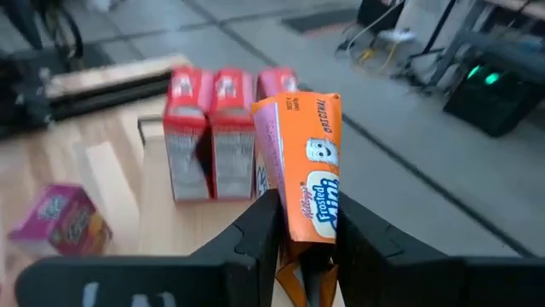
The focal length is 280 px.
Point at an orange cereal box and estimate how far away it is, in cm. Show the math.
Position in the image: (300, 135)
Opposite edges: (266, 167), (338, 167)
Size in pixels = 338 − 266 = 72 px
Actual size ≈ 2.7 cm
Depth = focal length × actual size ÷ size in pixels = 280 × 2.7 ÷ 72 = 10.5 cm
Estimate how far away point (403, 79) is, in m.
2.694
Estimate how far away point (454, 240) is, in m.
1.457
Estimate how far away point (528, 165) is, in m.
2.002
